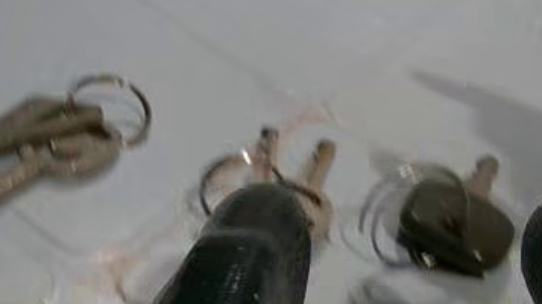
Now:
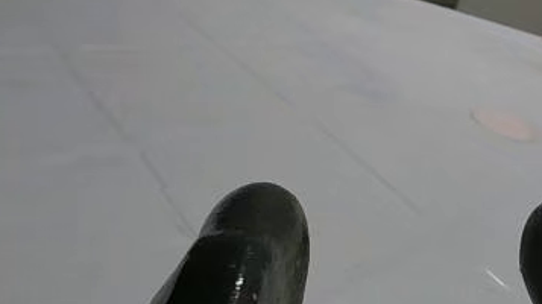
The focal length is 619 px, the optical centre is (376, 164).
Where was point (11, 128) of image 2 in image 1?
out of view
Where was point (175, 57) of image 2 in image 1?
out of view
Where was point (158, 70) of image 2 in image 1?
out of view
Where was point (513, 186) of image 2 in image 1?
out of view
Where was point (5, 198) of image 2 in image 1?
out of view
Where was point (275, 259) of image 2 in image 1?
on the gripper
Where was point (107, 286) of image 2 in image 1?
out of view
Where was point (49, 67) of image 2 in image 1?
out of view
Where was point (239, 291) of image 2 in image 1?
on the gripper
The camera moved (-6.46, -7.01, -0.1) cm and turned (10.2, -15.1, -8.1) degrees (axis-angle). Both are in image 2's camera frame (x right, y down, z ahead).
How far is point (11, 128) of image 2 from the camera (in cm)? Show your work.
In image 1: out of view, so can't triangulate
Depth ≈ 25.1 cm
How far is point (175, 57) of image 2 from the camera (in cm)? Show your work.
In image 1: out of view, so can't triangulate
Depth ≈ 37.4 cm
